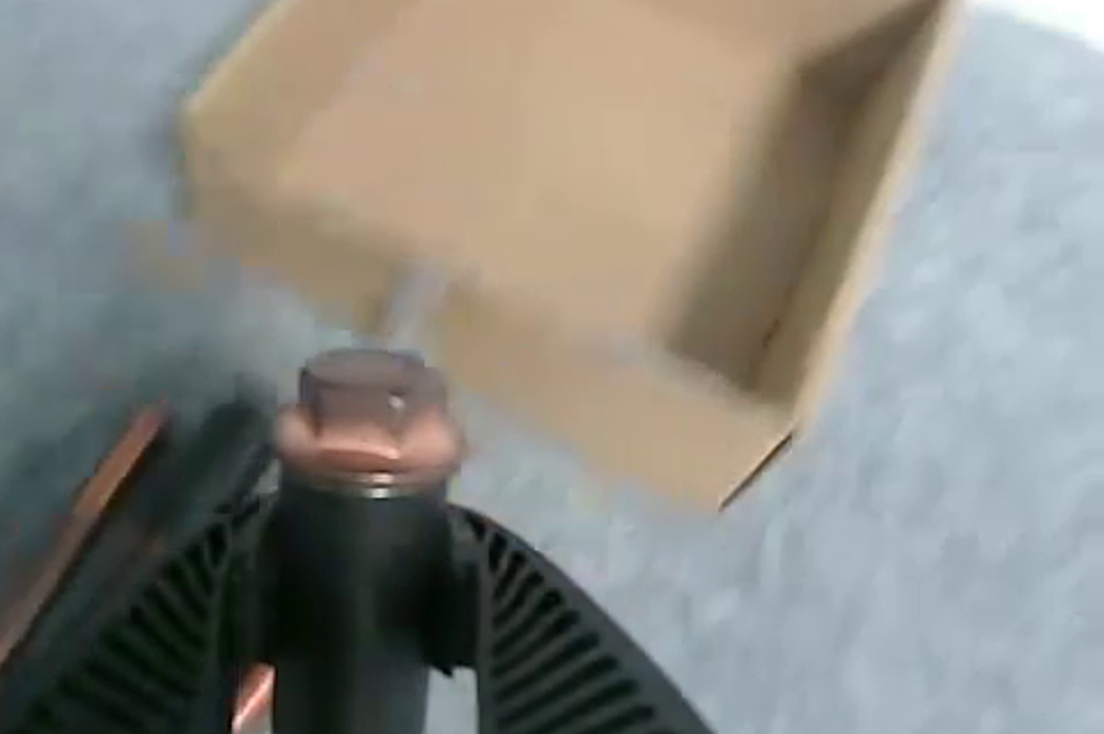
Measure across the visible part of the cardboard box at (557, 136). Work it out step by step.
True size: about 15.0 cm
Endpoints: (265, 14), (866, 266)
Size in pixels = sqrt((866 - 265)^2 + (266 - 14)^2) = 652 px
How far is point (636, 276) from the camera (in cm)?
28.4
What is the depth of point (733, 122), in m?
0.315
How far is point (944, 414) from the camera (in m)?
0.273
